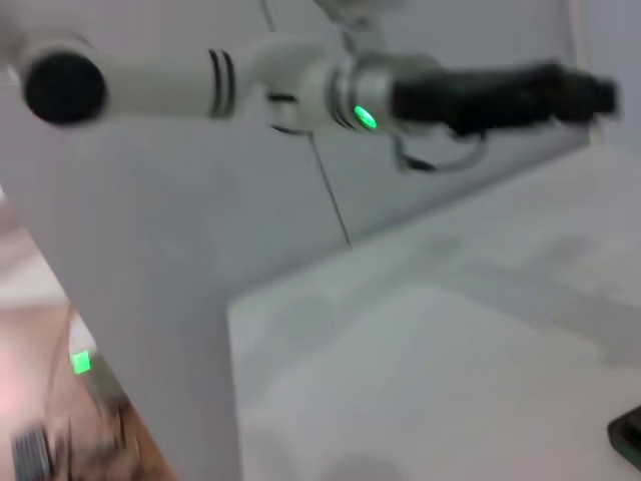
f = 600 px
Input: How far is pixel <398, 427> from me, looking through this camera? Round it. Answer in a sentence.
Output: Pixel <398, 427> sits 0.55 m from the camera.
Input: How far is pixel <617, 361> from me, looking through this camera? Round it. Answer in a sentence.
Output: Pixel <617, 361> sits 0.53 m from the camera.
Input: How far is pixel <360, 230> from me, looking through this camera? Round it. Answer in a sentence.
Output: Pixel <360, 230> sits 0.96 m from the camera.
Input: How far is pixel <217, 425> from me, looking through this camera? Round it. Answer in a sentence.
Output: Pixel <217, 425> sits 1.02 m from the camera.
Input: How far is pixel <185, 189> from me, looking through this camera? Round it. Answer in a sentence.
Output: Pixel <185, 189> sits 0.87 m from the camera.
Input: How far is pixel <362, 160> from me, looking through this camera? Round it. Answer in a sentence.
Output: Pixel <362, 160> sits 0.92 m from the camera.
